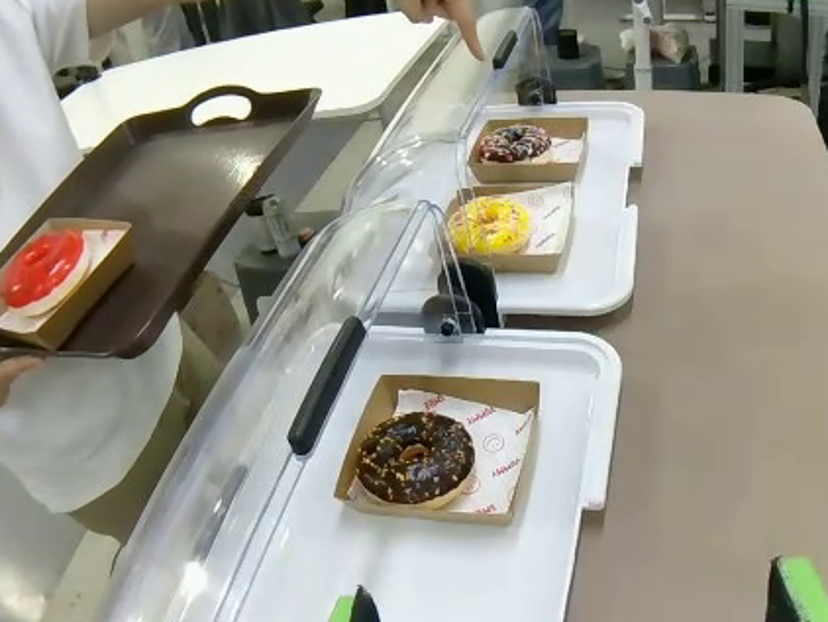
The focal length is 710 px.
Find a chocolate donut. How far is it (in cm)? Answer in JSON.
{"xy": [418, 458], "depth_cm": 54.9}
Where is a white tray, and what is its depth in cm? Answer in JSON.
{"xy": [469, 595], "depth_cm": 48.1}
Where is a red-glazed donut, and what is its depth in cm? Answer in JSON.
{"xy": [51, 256], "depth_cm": 48.6}
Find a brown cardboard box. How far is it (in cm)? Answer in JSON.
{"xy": [515, 395], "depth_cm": 59.1}
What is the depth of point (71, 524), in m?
1.696
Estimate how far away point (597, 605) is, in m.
0.478
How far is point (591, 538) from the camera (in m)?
0.514
